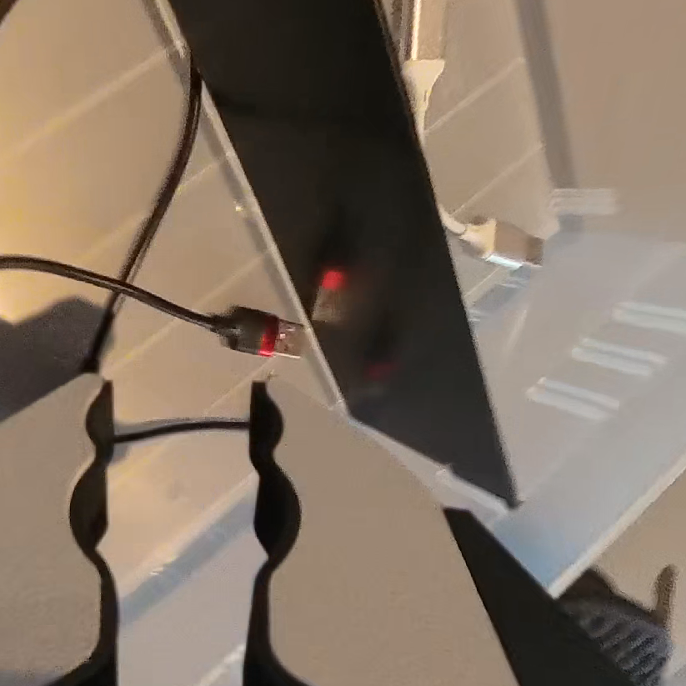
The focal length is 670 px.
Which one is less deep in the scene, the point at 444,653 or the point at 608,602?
The point at 444,653.
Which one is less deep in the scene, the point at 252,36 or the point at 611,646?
The point at 252,36.
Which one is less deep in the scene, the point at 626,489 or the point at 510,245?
The point at 626,489.
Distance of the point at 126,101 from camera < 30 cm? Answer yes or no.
Yes.
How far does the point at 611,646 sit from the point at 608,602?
Approximately 2.8 cm.
